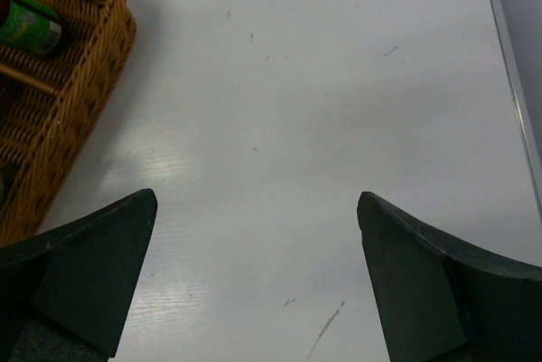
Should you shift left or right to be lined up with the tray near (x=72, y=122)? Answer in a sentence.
To line up with the tray near (x=72, y=122), the gripper must shift left.

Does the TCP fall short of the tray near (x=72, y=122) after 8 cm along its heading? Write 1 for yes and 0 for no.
1

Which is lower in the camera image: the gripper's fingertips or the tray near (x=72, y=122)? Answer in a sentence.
The gripper's fingertips are lower in the camera image.

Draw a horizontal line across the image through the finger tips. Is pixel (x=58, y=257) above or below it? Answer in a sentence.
In the image, pixel (x=58, y=257) is below the finger tips.

